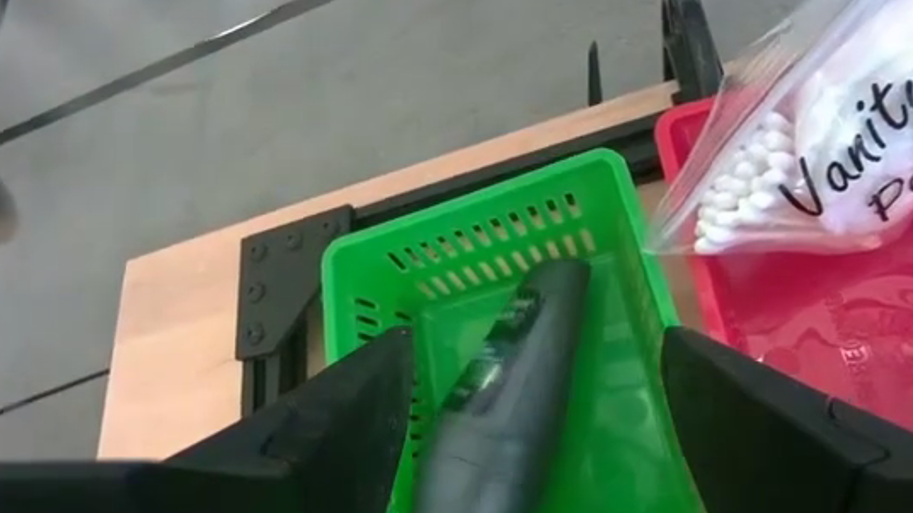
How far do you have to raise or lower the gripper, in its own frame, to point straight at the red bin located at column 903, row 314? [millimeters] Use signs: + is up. -27
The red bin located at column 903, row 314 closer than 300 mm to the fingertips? Yes
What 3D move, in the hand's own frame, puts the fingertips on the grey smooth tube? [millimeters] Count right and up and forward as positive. -8, -54, 59
